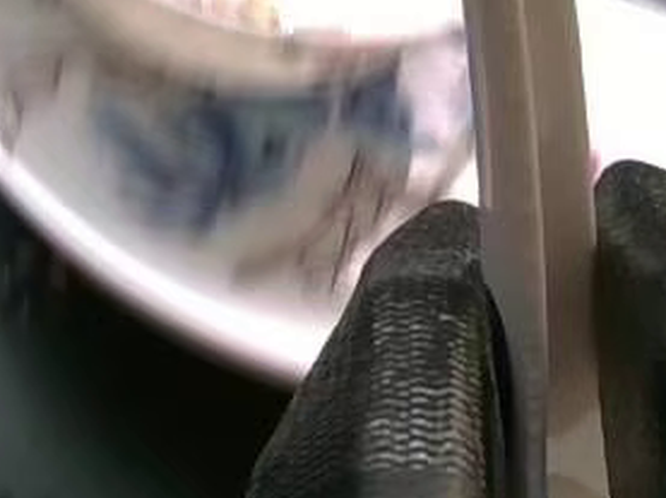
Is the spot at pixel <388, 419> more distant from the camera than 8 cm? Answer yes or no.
No.
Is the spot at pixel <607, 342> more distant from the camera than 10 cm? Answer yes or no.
No.
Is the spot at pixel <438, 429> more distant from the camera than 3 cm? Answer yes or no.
Yes.
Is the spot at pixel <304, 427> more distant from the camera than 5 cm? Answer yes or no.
Yes.
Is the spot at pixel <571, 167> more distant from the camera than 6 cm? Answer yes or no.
Yes.
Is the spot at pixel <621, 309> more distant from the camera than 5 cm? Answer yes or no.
Yes.
